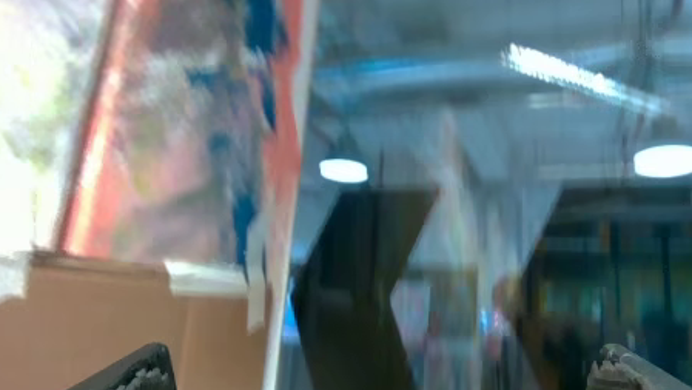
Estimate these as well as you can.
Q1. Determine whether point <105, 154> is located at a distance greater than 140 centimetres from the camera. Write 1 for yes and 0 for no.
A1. 0

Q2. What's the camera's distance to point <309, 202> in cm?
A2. 101.7 centimetres

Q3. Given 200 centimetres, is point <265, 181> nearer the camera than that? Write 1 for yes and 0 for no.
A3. 1

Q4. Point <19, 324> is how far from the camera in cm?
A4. 52.9 centimetres

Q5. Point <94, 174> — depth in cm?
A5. 61.4 centimetres

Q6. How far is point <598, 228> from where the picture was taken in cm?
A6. 79.1 centimetres

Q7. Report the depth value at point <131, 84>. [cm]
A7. 66.7 centimetres

